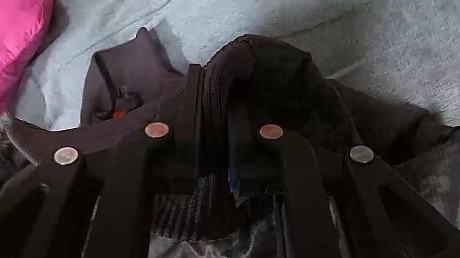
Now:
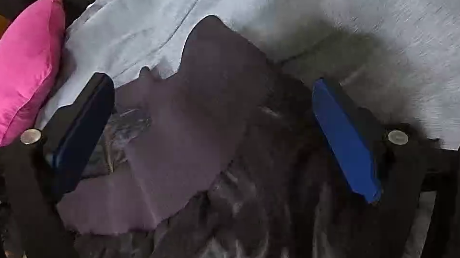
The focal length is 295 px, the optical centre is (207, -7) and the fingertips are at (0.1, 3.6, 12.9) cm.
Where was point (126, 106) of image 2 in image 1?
[119, 69]
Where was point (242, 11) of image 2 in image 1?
out of view
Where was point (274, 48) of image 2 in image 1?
[287, 18]
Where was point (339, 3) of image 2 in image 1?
out of view
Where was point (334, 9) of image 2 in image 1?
out of view
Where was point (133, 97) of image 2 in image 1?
[127, 60]
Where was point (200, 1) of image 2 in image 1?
out of view
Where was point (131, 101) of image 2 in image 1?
[125, 64]
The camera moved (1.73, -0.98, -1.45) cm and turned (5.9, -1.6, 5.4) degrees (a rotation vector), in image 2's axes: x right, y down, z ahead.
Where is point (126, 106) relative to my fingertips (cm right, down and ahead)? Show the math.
Same point in image 1: (119, 69)
Lens distortion: too large to triangulate
Depth ≈ 33.4 cm
Right of the camera ≈ -10.0 cm
Down from the camera ≈ 13.9 cm
Offset = (right, down, depth) - fingertips = (-10.0, 13.9, 33.4) - (0.1, 3.6, 12.9) = (-10.1, 10.3, 20.5) cm
Between the fingers? no
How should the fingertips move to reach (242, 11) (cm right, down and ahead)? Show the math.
Same point in image 1: out of view, so can't triangulate
Depth ≈ 29.5 cm
Right of the camera = (x - centre x) · depth / focal length = (242 - 207) · 29.5 / 295 = 3.5 cm
Down from the camera = (y - centre y) · depth / focal length = (11 - (-7)) · 29.5 / 295 = 1.8 cm
Offset = (right, down, depth) - fingertips = (3.5, 1.8, 29.5) - (0.1, 3.6, 12.9) = (3.4, -1.8, 16.6) cm
Between the fingers? no
